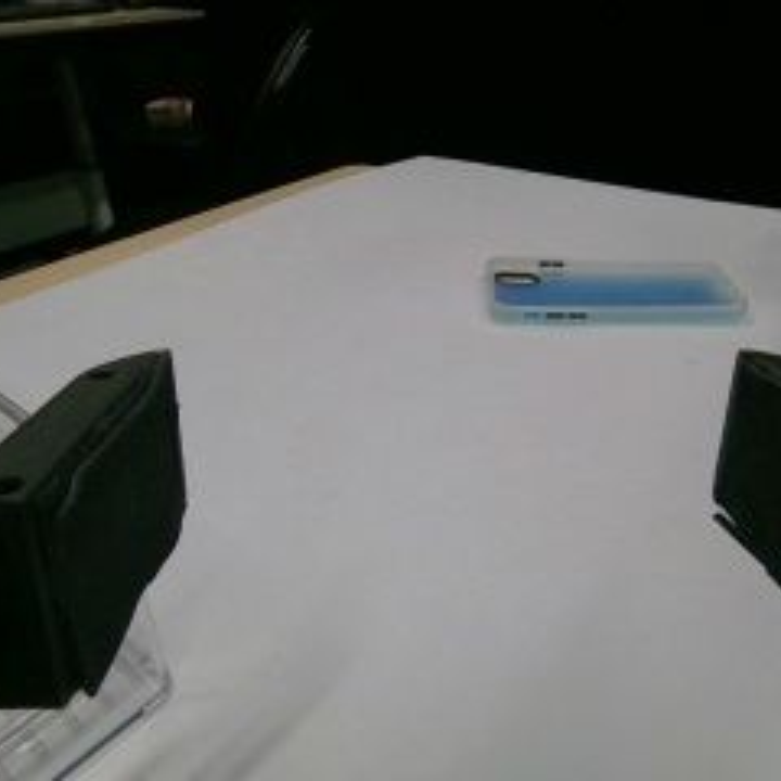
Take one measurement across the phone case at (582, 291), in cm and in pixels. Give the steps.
Real span: about 15.4 cm
Edge pixels: (486, 291), (740, 291)
Span in the image = 740 - 486 = 254 px
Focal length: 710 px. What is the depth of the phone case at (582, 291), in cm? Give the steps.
Depth = focal length * real span / span in the image = 710 * 15.4 / 254 = 43.0 cm
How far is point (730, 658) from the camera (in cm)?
21.3
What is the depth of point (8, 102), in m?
1.76
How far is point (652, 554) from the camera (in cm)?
25.1
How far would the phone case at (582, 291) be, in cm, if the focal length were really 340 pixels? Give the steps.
Depth = focal length * real span / span in the image = 340 * 15.4 / 254 = 20.6 cm
